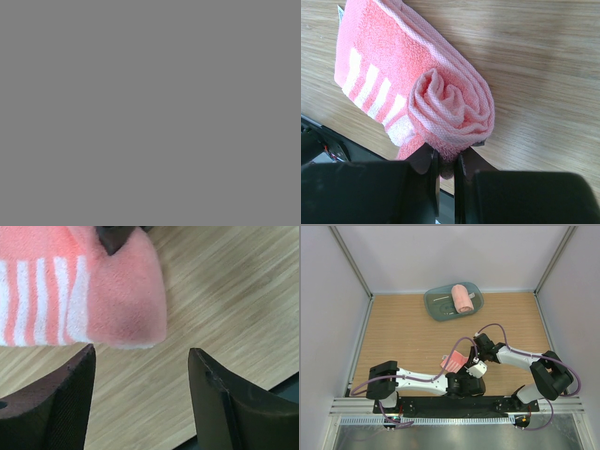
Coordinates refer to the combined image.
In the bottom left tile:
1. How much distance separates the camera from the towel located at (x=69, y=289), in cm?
It's about 21.3 centimeters away.
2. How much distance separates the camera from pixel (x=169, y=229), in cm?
It's about 20.7 centimeters away.
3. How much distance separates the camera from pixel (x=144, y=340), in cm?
It's about 19.7 centimeters away.
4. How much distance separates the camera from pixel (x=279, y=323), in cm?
It's about 19.8 centimeters away.
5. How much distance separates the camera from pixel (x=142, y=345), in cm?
It's about 19.8 centimeters away.
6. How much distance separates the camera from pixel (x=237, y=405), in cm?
It's about 7.7 centimeters away.
